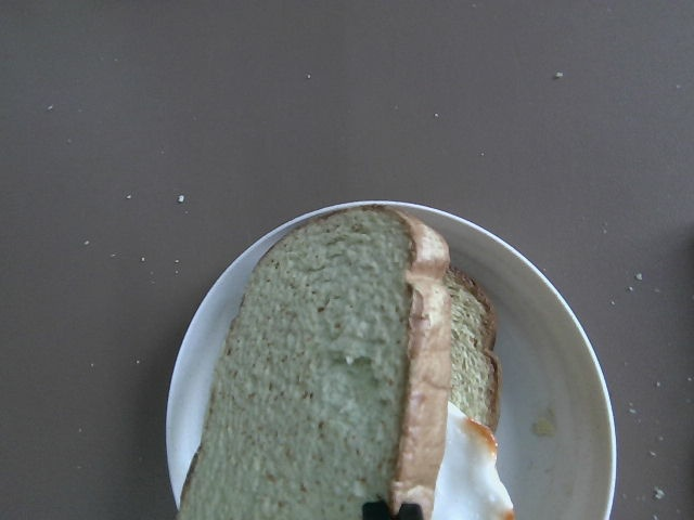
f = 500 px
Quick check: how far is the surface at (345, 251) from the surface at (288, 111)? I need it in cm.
Approximately 16.2 centimetres.
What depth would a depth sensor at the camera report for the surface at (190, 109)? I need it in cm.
Approximately 31.8 centimetres.
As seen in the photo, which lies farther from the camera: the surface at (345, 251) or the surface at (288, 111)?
The surface at (288, 111).
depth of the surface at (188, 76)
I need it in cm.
Approximately 32.3 centimetres.
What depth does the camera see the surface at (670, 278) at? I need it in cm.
Approximately 21.7 centimetres.
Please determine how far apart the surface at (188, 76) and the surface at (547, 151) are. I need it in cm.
Approximately 22.5 centimetres.
